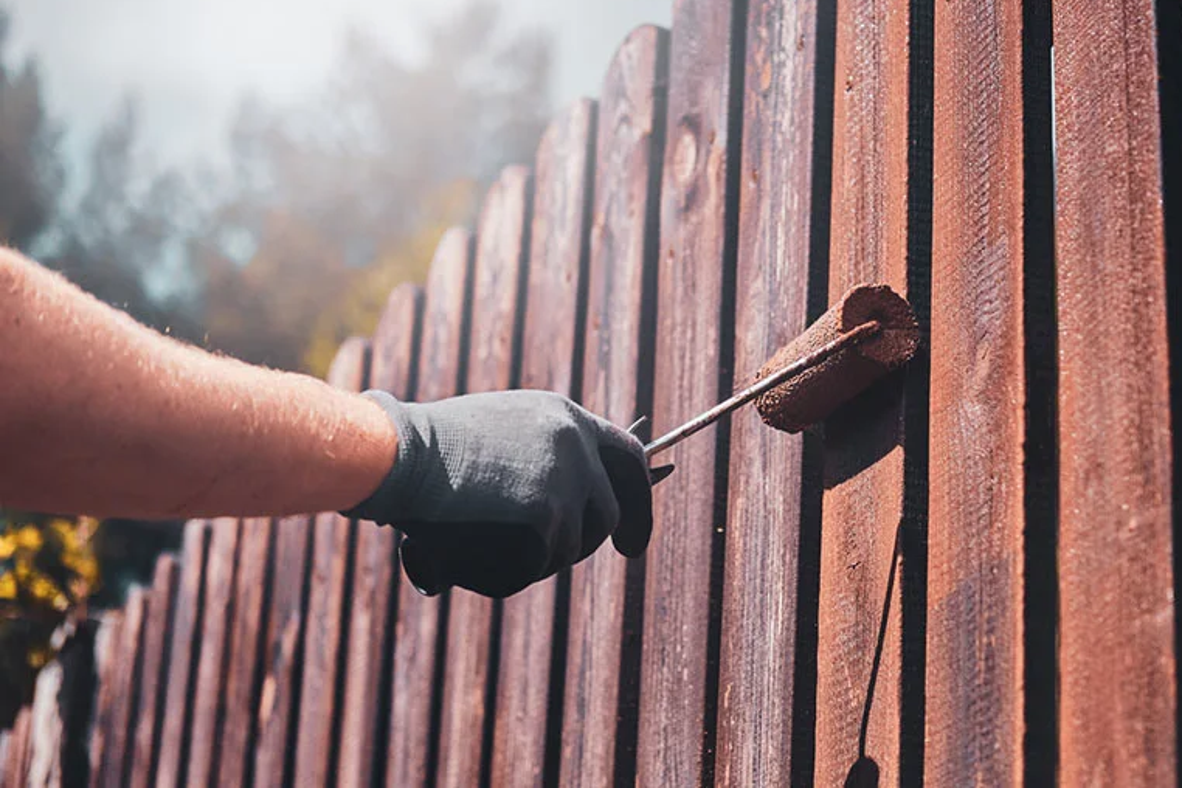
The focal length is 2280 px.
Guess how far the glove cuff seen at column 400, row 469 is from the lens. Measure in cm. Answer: ~125.9 centimeters
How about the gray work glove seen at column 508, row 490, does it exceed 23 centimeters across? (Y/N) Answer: N
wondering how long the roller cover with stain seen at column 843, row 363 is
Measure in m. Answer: ~0.098 meters
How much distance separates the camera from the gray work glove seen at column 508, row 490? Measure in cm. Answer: ~125.1 centimeters
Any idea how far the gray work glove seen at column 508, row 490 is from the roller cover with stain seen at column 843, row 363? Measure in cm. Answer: ~20.2 centimeters
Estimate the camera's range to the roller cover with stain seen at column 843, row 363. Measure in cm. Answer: ~120.0 centimeters
